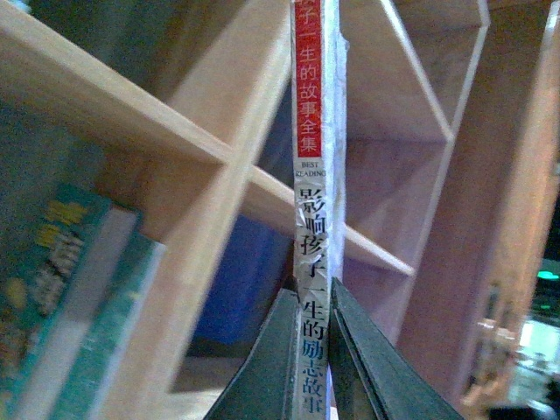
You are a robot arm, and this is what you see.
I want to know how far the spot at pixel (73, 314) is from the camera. 34.4 cm.
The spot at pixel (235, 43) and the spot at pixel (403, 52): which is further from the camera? The spot at pixel (403, 52).
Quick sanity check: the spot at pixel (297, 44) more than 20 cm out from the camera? No.
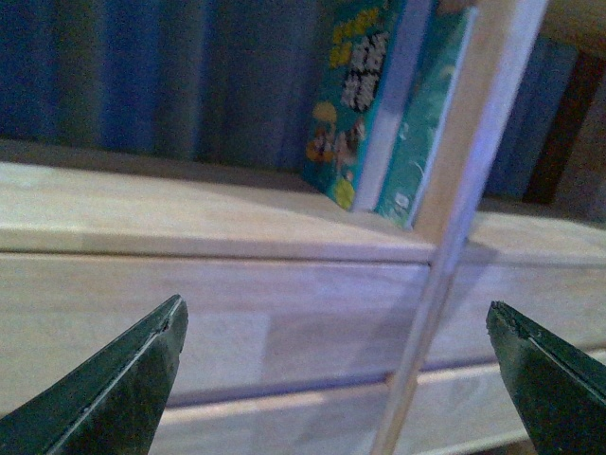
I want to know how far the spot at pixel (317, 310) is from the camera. 35.5 cm.
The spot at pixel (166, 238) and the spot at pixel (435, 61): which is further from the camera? The spot at pixel (435, 61).
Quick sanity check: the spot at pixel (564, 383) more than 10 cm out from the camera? No.
